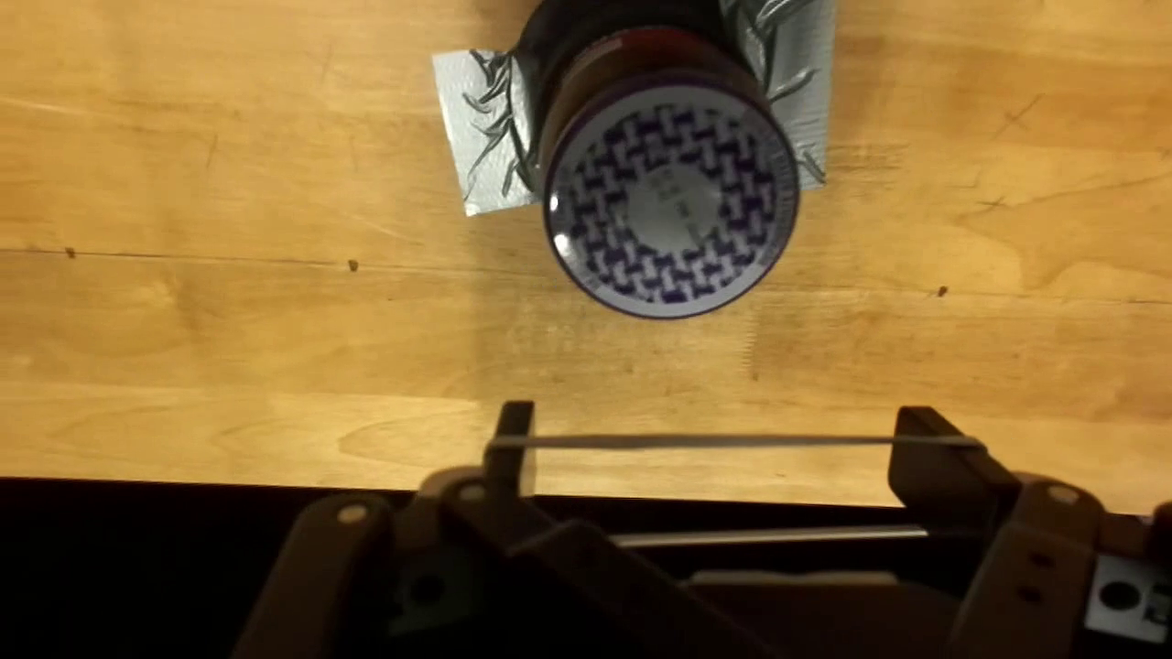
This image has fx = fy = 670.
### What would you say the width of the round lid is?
Roughly 6.5 centimetres

